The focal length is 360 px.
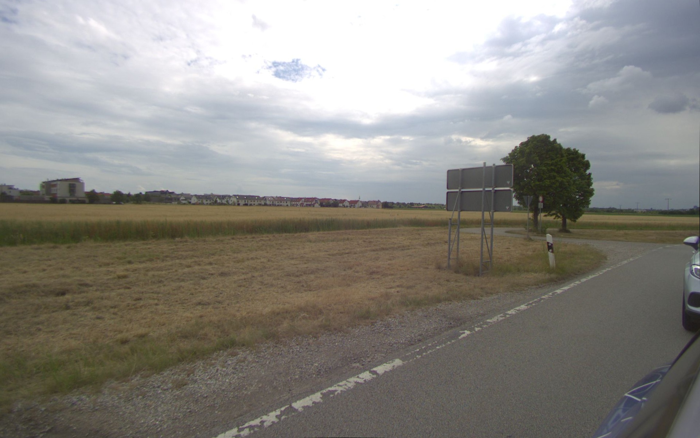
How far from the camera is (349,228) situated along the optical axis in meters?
27.9

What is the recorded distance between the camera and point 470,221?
44.4 m

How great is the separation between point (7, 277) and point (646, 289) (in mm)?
13503

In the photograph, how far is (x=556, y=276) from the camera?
8.48 metres

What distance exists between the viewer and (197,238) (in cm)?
1679

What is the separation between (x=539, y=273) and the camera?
8.95 m

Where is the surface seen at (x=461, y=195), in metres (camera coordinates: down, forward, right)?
(-0.56, 10.84, 3.46)

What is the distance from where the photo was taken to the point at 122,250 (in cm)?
1211

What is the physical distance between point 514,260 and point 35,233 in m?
18.0

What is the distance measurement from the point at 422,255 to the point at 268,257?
5496 mm

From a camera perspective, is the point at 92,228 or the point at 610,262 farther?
the point at 92,228

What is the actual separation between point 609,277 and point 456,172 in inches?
182

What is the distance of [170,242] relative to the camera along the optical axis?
1513 cm

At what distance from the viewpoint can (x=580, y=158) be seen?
35.5m

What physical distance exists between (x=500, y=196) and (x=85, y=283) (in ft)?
33.0

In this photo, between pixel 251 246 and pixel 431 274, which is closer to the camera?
pixel 431 274

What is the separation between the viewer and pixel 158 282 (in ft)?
25.4

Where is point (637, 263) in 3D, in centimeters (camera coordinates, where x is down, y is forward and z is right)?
(146, 1136, 916)

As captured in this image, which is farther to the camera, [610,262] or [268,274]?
[610,262]

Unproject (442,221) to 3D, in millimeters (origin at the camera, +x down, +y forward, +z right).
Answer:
(751, 40750, 10937)

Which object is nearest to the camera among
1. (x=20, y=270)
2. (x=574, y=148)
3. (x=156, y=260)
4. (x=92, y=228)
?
(x=20, y=270)

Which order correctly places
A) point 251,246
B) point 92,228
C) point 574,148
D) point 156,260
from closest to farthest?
point 156,260
point 251,246
point 92,228
point 574,148

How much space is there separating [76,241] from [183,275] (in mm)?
9636
